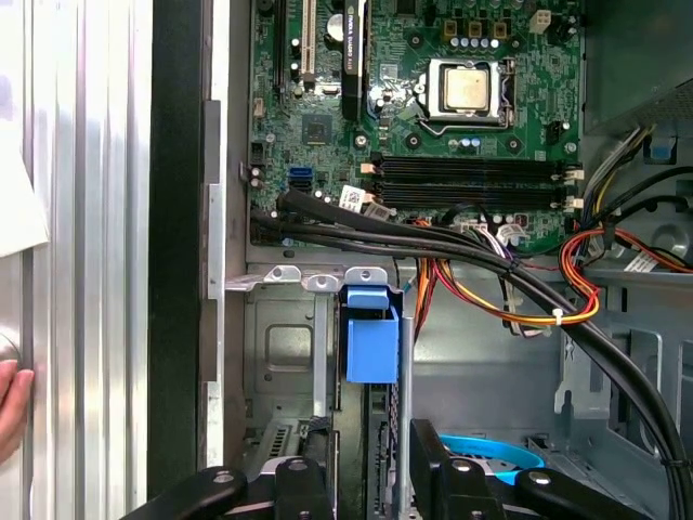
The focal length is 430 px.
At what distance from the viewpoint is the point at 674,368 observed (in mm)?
227

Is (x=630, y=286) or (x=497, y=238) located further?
(x=497, y=238)

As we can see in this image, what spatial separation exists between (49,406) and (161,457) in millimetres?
240

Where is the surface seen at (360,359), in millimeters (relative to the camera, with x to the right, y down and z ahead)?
(5, 39, 177)

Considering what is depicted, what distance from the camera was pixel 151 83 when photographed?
157 millimetres

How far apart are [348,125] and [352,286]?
179mm

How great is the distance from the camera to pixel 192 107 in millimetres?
158

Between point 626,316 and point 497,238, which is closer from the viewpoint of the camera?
point 626,316

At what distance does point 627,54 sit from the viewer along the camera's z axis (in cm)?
28.2

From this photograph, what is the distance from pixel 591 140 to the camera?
333 mm

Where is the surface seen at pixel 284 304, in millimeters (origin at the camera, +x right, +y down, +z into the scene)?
(-48, 31, 331)

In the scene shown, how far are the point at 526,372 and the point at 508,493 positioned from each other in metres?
0.263

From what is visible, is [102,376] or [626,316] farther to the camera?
[102,376]

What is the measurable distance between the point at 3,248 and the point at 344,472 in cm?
31.7

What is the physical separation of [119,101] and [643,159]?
0.410 m

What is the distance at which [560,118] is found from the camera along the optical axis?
0.322 m

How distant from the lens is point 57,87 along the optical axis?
1.067ft

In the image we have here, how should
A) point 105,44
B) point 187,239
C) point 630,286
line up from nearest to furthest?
point 187,239 < point 630,286 < point 105,44

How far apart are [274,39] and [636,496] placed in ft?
1.269

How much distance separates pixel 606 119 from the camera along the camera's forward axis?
0.999 ft

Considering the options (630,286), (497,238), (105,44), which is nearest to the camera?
(630,286)

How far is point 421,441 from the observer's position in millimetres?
124

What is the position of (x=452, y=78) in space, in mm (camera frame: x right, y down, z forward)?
(78, -138, 314)
